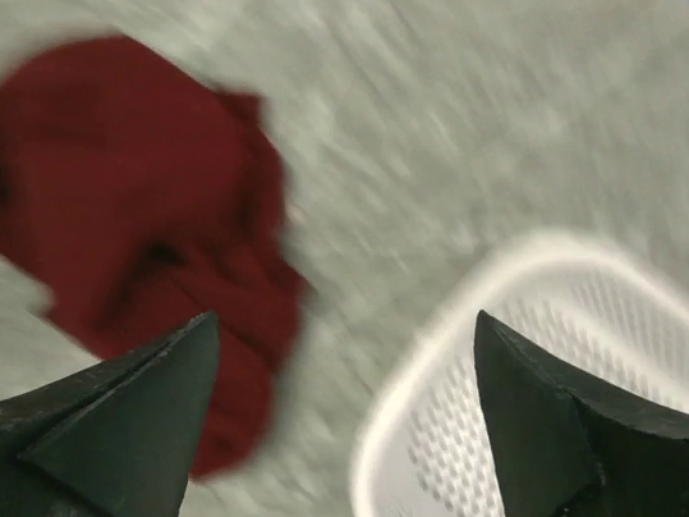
Input: are your jaws left of the red cloth near x=128, y=182? Return a boolean.
Output: False
Input: What horizontal direction, left or right, takes the red cloth near x=128, y=182 to the basket near x=426, y=502 in this picture?
Output: Right.
Input: To land on the basket near x=426, y=502, should the red cloth near x=128, y=182 move up or down on screen?
Output: Down.
